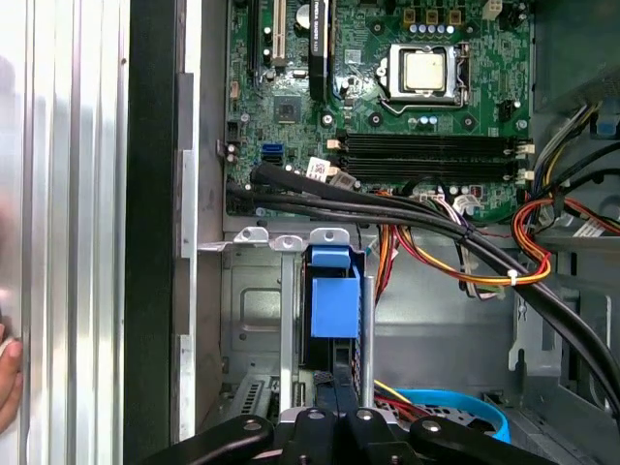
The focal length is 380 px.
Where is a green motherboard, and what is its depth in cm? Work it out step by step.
Pixel: (366, 31)
Edge pixels: (229, 93), (529, 93)
Span in pixels = 529 - 229 = 300 px
True span: about 24.2 cm
Distance from the camera = focal length * true span / span in pixels = 380 * 24.2 / 300 = 30.7 cm
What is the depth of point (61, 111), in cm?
32.7
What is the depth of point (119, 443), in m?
0.33
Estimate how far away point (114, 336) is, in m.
0.33
